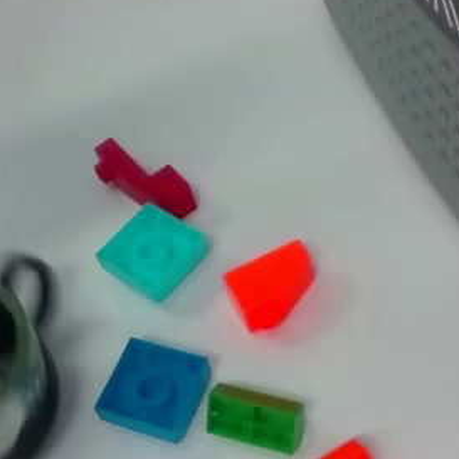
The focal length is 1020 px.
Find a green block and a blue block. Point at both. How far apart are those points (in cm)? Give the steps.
Green block: pixel (258, 419), depth ~ 34.1 cm
Blue block: pixel (153, 394), depth ~ 35.7 cm
Gap across the image ~ 3.5 cm
Depth gap = 35.7 - 34.1 = 1.6 cm
Total distance = sqrt(gap across the image**2 + depth gap**2) = sqrt(3.5**2 + 1.6**2) = 3.8 cm
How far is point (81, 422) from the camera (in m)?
0.37
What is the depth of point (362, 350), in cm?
35.7
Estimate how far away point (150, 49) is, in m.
0.48
